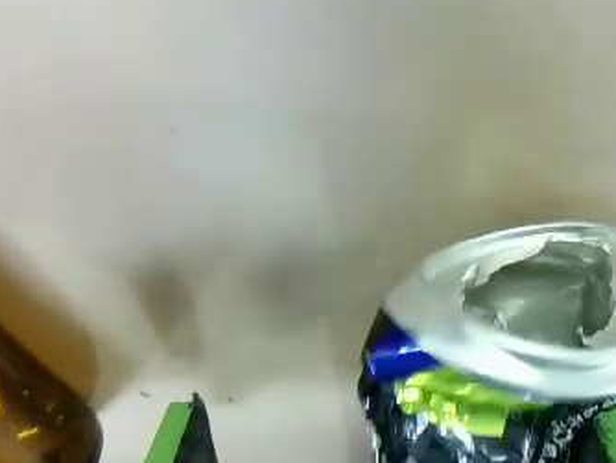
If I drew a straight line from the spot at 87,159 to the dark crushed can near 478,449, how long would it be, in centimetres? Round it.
Looks like 10 centimetres.
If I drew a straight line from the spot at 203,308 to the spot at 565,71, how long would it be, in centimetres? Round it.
Looks like 10 centimetres.
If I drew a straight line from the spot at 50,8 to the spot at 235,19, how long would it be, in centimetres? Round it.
Looks like 4 centimetres.
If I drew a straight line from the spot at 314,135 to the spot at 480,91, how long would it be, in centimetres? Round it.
Looks like 3 centimetres.
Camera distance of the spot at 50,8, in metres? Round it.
0.13 metres.
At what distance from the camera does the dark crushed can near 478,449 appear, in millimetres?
It's roughly 114 millimetres from the lens.
